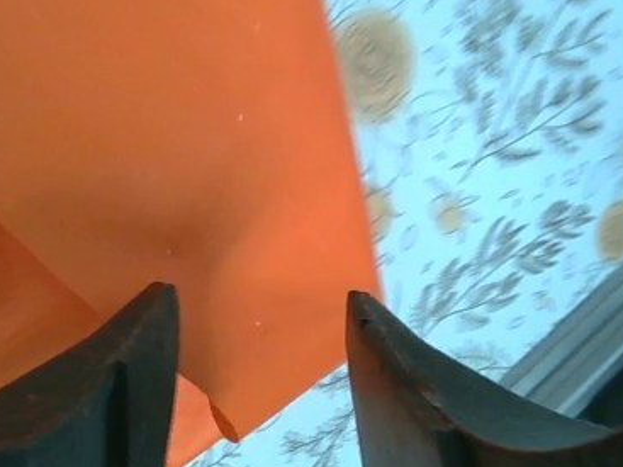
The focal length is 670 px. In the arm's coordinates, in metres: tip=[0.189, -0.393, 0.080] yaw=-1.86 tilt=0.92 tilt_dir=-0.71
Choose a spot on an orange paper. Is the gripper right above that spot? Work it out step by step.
Orange paper: pixel (29, 72)
Spot straight below the gripper: (169, 267)
Error right in the image ~ -0.040 m
Error up in the image ~ 0.057 m
Image right, in the arm's axes = (cos(yaw), sin(yaw)) = (cos(-1.86), sin(-1.86)) = (-0.285, -0.958)
Image up, in the arm's axes = (-sin(yaw), cos(yaw)) = (0.958, -0.285)
Move = error right * image right + error up * image up = -0.040 * (-0.285, -0.958) + 0.057 * (0.958, -0.285) = (0.066, 0.022) m
Goal = tip + move = (0.189, -0.393) + (0.066, 0.022) = (0.255, -0.371) m
Length of the move = sqrt(0.066**2 + 0.022**2) = 0.070 m
Lined up (within 0.02 m)? 0.070 >= 0.02, so no
